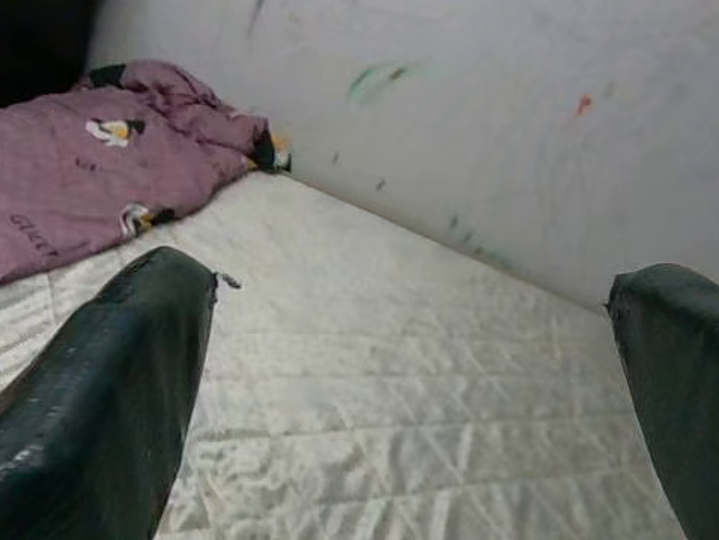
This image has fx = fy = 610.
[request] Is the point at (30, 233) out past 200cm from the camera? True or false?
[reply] False.
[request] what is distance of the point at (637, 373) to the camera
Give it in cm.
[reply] 9.8
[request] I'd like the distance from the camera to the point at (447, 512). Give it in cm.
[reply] 62.1
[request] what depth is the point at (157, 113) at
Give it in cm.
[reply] 124.0
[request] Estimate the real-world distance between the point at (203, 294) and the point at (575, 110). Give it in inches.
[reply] 48.0
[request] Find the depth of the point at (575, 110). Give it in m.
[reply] 1.185
